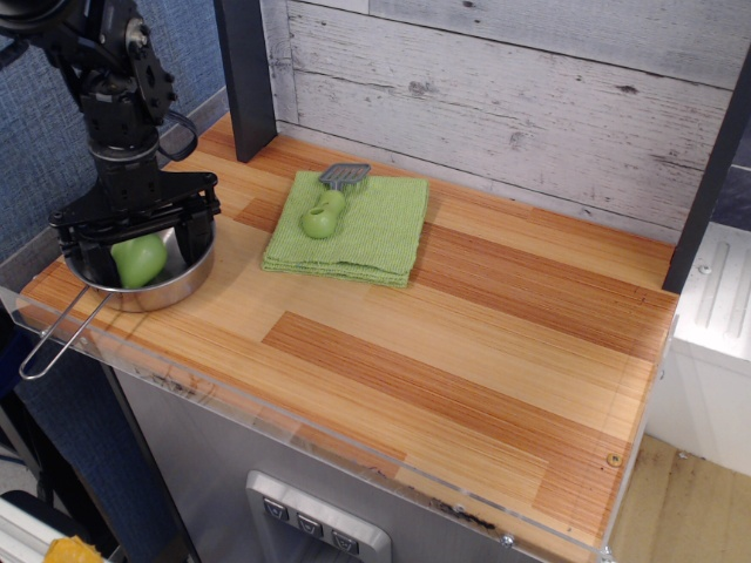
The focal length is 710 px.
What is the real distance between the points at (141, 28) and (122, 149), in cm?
7.0
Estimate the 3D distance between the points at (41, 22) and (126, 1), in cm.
7.2
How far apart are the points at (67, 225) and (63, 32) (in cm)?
14.8
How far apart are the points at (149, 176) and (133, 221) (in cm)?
4.3
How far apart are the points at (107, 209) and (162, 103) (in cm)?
7.7
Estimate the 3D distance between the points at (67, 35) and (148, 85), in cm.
7.0
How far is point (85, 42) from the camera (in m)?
0.316
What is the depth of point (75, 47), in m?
0.326
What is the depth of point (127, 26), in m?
0.347
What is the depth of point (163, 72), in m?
0.397
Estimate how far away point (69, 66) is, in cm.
37.4
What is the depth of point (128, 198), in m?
0.425
